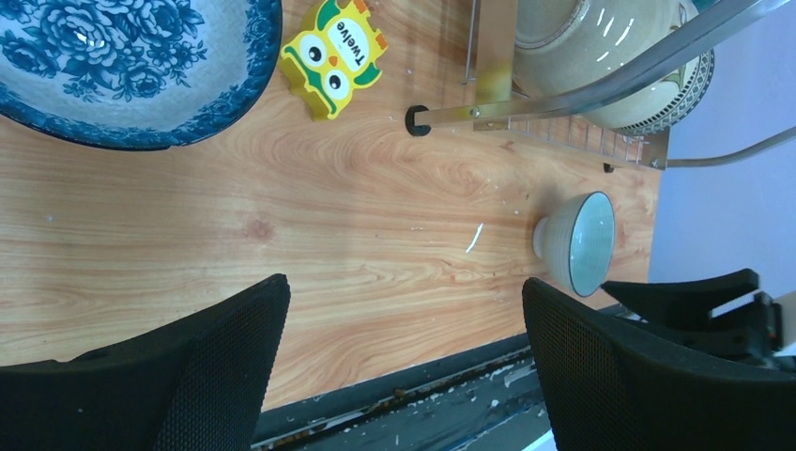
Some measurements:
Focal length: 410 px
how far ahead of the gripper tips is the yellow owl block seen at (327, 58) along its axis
Looks like 145mm.
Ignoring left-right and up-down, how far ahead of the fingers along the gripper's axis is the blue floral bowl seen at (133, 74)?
Still 82mm.
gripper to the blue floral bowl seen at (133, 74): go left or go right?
From what I can see, left.
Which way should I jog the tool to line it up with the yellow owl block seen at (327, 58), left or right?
Left.
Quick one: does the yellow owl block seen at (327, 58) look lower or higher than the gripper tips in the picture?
The yellow owl block seen at (327, 58) is higher in the picture.
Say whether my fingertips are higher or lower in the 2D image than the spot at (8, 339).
In the 2D image, the fingertips appear higher than the spot at (8, 339).
